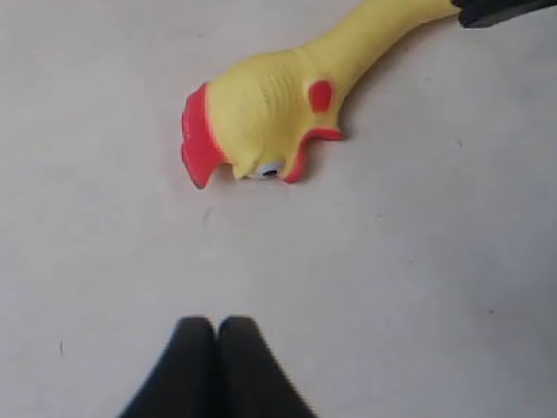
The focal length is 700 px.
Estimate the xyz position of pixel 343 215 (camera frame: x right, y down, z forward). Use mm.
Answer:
(29, 3, 320)

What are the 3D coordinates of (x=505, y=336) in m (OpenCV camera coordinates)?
(0.095, 0.054, 0.312)

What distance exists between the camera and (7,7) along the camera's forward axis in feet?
1.091

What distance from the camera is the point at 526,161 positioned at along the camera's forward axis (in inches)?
13.35

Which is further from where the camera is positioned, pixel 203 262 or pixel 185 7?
pixel 185 7

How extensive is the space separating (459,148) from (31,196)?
19.9 cm

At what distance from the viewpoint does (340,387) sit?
11.71 inches

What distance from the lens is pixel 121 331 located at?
11.53 inches

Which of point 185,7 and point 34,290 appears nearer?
point 34,290

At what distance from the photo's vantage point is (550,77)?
35.5 centimetres

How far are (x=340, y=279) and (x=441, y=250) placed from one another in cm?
4.7

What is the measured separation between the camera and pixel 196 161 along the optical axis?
298 mm

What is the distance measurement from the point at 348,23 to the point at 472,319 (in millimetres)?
142

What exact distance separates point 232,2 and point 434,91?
0.109 metres

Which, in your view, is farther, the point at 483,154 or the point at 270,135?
the point at 483,154

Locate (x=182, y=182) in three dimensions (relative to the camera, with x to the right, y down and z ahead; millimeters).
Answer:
(-44, -12, 316)

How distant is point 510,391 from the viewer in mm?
306

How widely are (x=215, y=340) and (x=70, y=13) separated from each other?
0.897 feet

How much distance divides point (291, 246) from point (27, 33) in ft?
0.540

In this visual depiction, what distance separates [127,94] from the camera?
12.84 inches

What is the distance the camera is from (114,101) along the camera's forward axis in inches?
12.76
